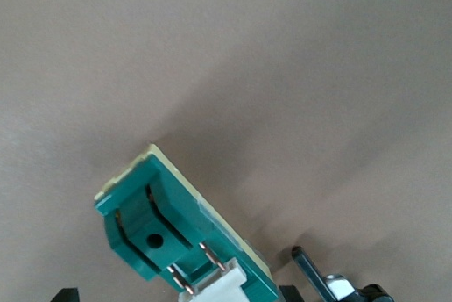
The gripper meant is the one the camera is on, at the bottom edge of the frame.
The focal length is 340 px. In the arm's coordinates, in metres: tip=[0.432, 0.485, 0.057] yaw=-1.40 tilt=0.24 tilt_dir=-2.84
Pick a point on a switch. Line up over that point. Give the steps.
Switch: pixel (169, 233)
Going straight down, the gripper lands at: (180, 264)
Offset right in the picture ≈ -0.004 m
Offset up in the picture ≈ 0.026 m
Picture right, in the arm's axes = (cos(yaw), sin(yaw)) = (cos(-1.40), sin(-1.40)) = (0.170, -0.985)
Picture up, in the arm's axes = (-sin(yaw), cos(yaw)) = (0.985, 0.170)
Move = offset right × picture right + offset up × picture up = -0.004 × (0.170, -0.985) + 0.026 × (0.985, 0.170) = (0.025, 0.008) m
New position = tip + move = (0.432, 0.485) + (0.025, 0.008) = (0.457, 0.493) m
Length of the move = √(0.025² + 0.008²) = 0.026 m
Lined up before the move (within 0.02 m)? 0.026 ≥ 0.02, so no
